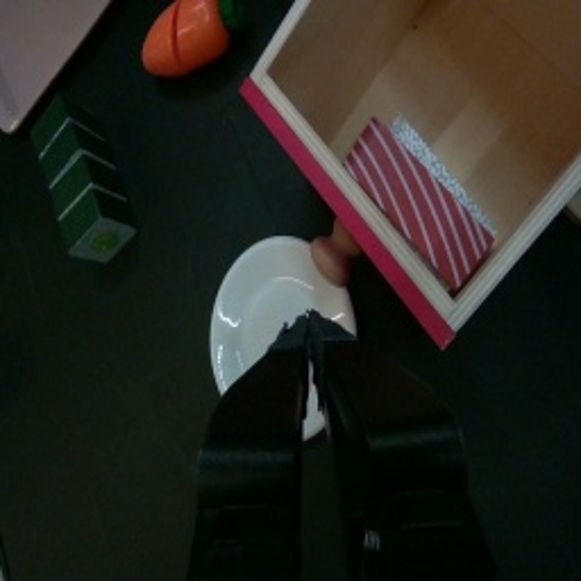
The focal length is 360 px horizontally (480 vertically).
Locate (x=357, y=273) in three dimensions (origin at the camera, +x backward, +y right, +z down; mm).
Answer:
(-225, 41, -7)

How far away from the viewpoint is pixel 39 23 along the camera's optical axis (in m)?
0.332

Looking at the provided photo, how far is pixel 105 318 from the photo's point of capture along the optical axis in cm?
28.5

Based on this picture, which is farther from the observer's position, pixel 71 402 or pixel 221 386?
pixel 71 402

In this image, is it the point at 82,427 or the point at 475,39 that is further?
the point at 82,427

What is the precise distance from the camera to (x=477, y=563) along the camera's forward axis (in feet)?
0.207

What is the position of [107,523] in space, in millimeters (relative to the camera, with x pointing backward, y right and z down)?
(-269, -140, 134)

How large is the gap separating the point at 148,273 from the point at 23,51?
8.81 inches

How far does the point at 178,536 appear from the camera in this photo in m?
0.249

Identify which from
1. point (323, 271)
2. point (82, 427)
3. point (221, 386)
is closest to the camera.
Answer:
point (323, 271)

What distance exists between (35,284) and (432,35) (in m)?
0.346

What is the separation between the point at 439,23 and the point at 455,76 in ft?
0.087

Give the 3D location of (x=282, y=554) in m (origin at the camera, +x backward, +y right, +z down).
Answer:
(-0.065, -0.002, 0.037)

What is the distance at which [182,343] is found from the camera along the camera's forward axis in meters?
0.261

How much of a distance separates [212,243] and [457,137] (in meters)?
0.168

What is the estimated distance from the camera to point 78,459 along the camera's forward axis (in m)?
0.282

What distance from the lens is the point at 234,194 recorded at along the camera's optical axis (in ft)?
0.844

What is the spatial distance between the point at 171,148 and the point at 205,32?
70mm

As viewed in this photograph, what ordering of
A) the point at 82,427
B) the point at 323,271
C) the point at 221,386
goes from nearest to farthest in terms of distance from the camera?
the point at 323,271 < the point at 221,386 < the point at 82,427

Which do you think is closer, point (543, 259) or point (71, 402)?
point (543, 259)

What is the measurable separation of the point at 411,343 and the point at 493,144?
96 mm

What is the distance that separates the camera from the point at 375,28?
188 mm

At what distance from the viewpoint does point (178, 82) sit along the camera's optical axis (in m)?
0.282
